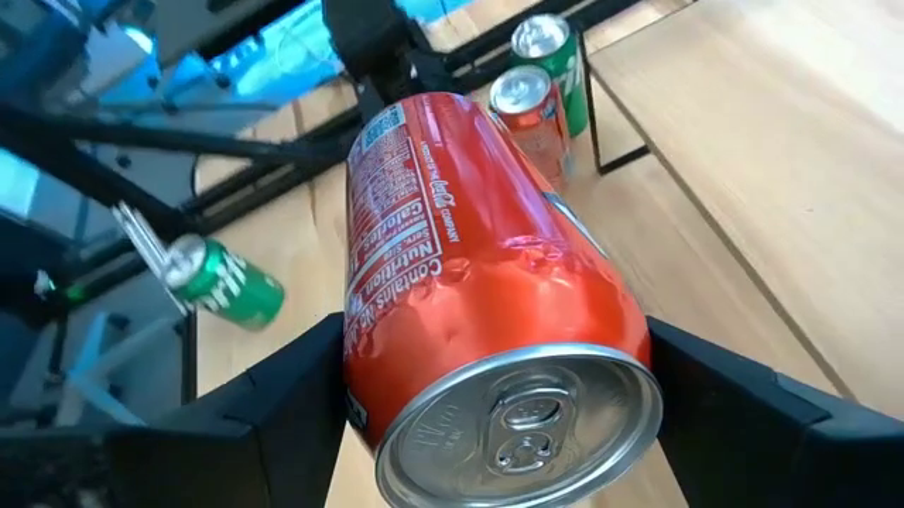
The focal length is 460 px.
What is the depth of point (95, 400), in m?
1.600
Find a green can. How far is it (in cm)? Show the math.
Position in the image: (212, 280)
Edges: (169, 255), (277, 310)
Span in pixels = sqrt((277 - 169)^2 + (310 - 255)^2) = 121 px
Real span: about 12.4 cm
Depth = focal length * real span / span in pixels = 460 * 12.4 / 121 = 47.1 cm
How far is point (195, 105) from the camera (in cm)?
241.2
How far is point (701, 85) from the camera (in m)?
0.306
